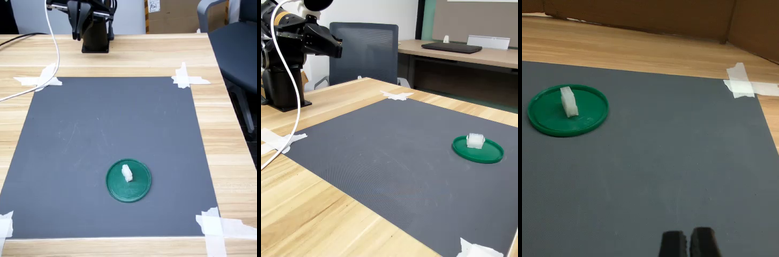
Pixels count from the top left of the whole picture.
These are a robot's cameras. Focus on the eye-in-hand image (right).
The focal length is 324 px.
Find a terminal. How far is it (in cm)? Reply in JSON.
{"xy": [568, 102], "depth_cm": 35.6}
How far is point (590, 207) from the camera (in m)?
0.288
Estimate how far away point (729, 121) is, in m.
0.404
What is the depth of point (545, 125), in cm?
35.4
